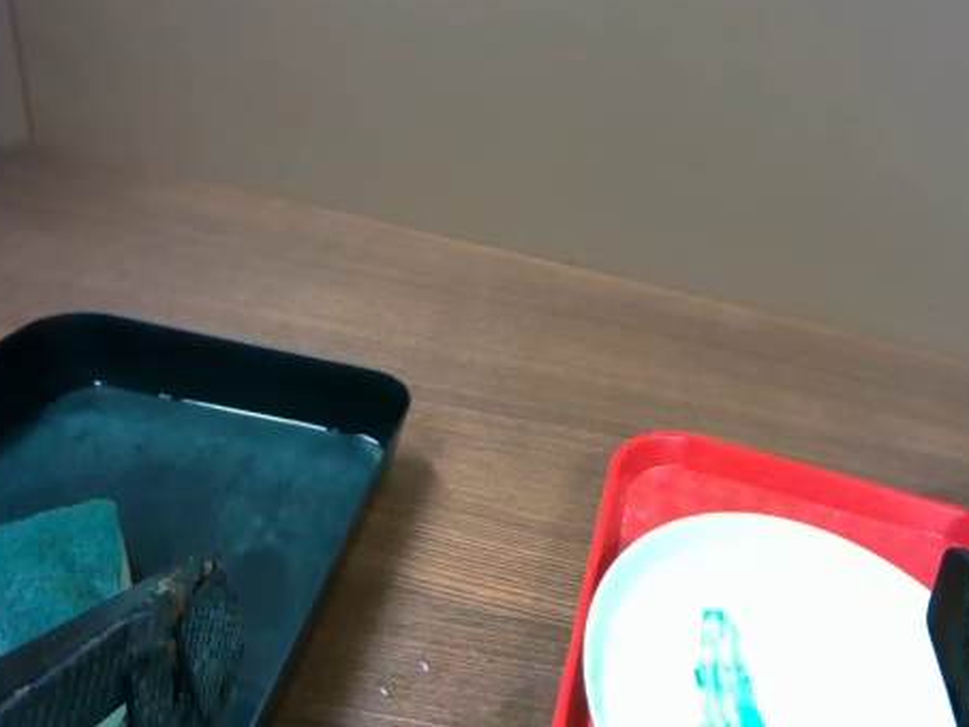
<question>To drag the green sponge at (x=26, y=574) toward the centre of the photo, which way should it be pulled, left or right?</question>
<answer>right</answer>
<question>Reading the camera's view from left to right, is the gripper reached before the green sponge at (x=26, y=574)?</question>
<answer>no</answer>
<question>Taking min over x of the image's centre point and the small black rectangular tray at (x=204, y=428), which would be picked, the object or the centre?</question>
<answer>the object</answer>
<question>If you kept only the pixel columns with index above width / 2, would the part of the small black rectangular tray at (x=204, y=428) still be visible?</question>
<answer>no</answer>
